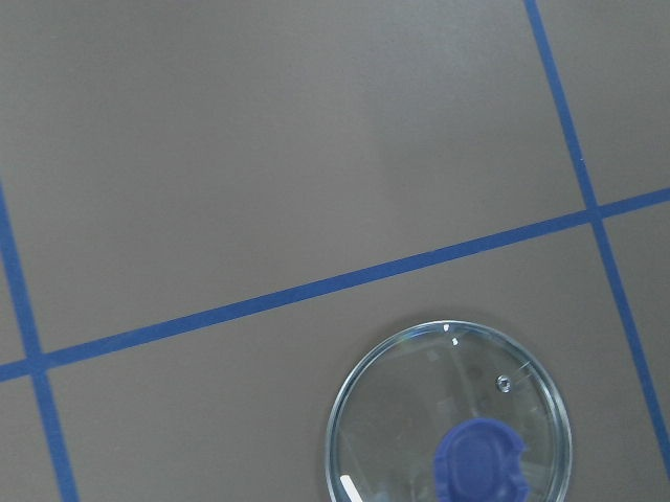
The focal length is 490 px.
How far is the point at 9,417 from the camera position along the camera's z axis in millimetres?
301

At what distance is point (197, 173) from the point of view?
1.088 feet

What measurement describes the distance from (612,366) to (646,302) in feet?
0.187

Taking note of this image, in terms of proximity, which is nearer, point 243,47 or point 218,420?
point 218,420

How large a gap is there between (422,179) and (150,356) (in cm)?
22.4

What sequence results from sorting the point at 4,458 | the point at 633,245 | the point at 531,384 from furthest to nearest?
the point at 633,245, the point at 531,384, the point at 4,458

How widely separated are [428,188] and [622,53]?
20.2cm

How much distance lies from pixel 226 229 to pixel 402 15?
0.207 meters

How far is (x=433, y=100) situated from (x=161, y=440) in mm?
303

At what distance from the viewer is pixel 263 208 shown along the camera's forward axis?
0.336m

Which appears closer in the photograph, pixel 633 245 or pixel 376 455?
pixel 376 455

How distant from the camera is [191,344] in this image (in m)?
0.321

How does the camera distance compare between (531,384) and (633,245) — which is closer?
(531,384)

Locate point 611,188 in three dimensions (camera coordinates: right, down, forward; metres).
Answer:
(0.215, -0.050, 0.377)

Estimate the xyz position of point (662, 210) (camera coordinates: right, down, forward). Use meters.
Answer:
(0.258, -0.033, 0.382)

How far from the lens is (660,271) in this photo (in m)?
0.377

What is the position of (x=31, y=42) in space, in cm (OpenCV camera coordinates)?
(-20.3, -14.1, 32.3)

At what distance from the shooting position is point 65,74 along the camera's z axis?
0.324 meters

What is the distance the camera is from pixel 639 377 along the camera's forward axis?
1.201ft

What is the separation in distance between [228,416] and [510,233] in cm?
23.8

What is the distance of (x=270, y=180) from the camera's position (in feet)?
1.111

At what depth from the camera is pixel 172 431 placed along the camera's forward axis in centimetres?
31.5

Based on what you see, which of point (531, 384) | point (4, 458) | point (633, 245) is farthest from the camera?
point (633, 245)
